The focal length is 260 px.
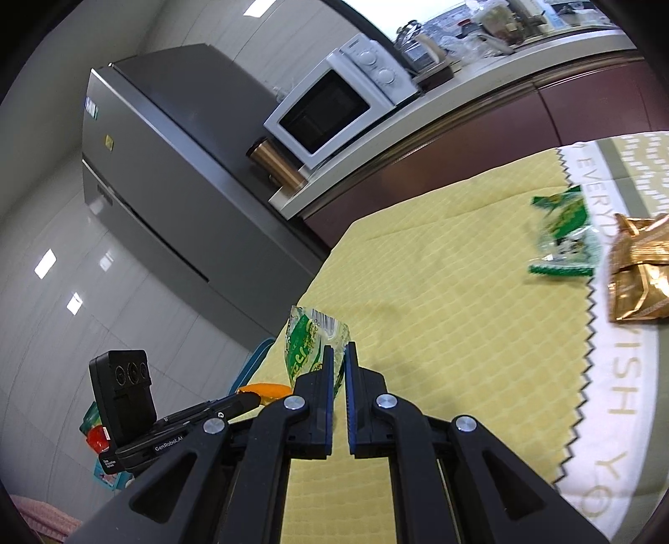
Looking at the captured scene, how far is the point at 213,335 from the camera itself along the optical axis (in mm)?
1380

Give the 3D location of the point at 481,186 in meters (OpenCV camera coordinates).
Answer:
(0.159, -0.113, 0.233)

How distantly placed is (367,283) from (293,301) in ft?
2.134

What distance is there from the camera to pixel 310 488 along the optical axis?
0.506 ft

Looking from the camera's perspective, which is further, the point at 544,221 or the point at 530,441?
the point at 544,221

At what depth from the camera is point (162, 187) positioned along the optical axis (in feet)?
2.156

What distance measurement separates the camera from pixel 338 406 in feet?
0.646

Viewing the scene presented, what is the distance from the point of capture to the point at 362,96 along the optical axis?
557 mm

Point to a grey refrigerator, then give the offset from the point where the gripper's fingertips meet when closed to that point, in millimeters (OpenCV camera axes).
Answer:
(167, 176), offset (-526, -388, 483)

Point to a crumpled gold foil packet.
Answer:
[639,272]

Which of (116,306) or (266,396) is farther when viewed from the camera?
(116,306)

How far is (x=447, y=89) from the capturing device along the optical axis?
377 mm

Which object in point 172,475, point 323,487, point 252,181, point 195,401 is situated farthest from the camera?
point 195,401

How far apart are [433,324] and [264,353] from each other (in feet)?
1.430

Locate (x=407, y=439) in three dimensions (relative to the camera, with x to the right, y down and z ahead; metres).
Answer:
(0.020, 0.041, 0.060)

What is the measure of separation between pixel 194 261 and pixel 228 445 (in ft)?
3.378

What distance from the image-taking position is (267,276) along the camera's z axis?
0.845 metres

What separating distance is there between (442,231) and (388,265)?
72mm

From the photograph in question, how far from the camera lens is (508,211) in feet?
0.619
